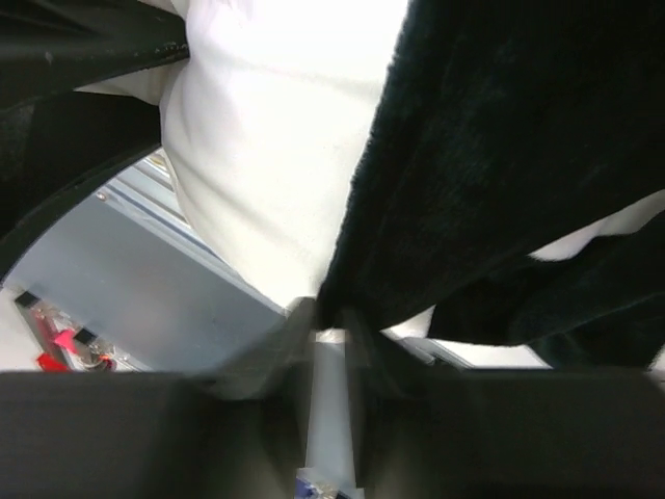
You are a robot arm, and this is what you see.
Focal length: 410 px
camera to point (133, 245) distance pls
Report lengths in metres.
0.424 metres.
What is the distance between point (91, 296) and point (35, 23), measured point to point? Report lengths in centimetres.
55.0 centimetres.
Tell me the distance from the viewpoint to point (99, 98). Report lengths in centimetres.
16.8 centimetres.
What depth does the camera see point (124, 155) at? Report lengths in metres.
0.159 metres.
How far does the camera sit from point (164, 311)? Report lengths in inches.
19.9 inches.
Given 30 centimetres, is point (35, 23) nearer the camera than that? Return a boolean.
True
